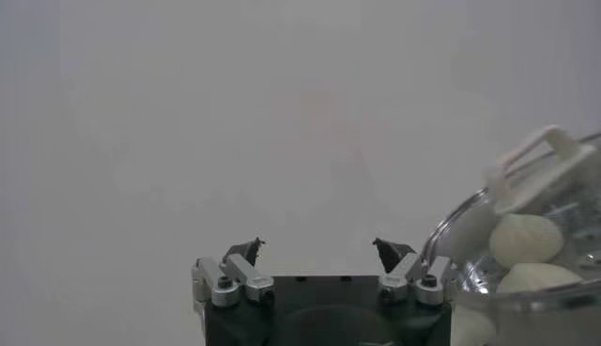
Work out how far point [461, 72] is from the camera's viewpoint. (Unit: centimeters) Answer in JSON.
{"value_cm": 64.4}

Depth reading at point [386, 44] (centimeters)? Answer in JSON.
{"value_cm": 62.9}

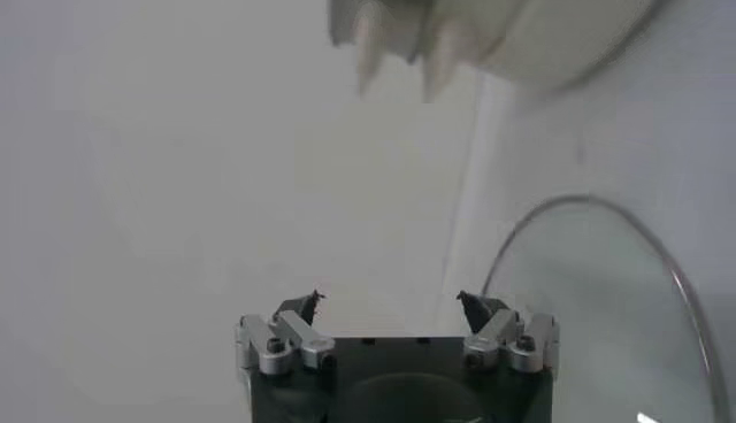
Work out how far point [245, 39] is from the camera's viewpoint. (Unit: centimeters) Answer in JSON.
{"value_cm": 57.8}

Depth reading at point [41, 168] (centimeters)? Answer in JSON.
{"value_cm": 53.5}

